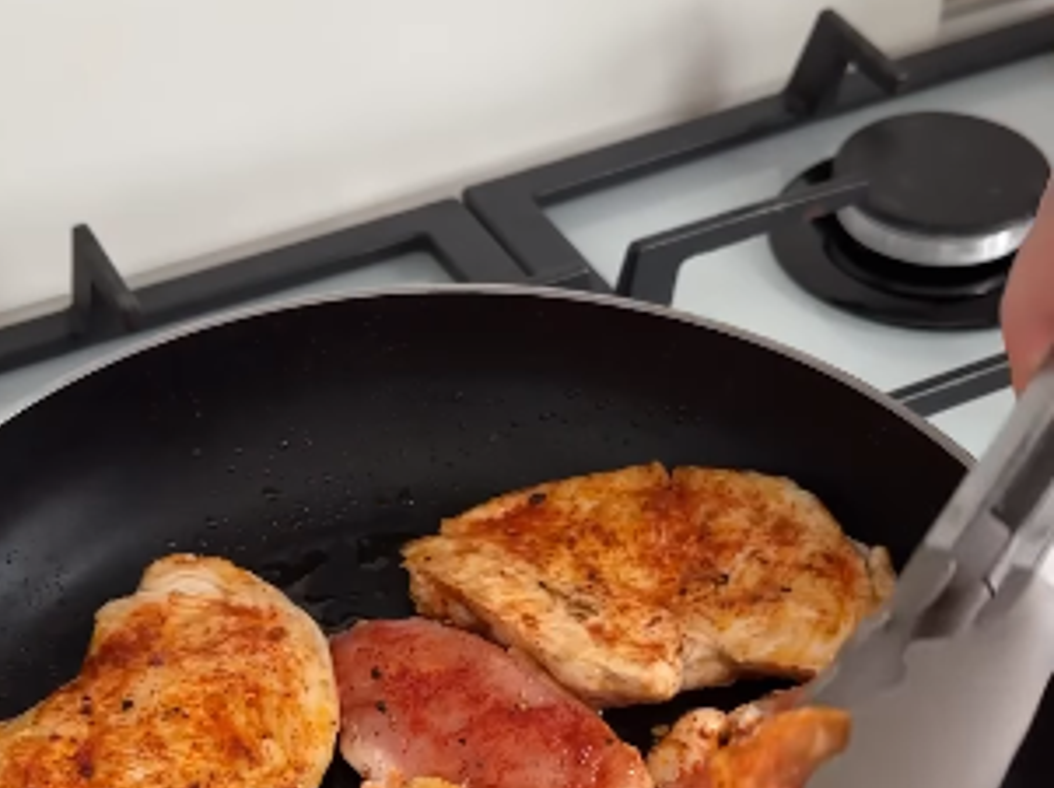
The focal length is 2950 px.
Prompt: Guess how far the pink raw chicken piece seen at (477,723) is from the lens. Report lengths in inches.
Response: 26.9

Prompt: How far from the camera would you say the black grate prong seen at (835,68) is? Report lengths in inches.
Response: 32.3

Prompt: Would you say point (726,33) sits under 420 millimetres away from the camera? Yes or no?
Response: no

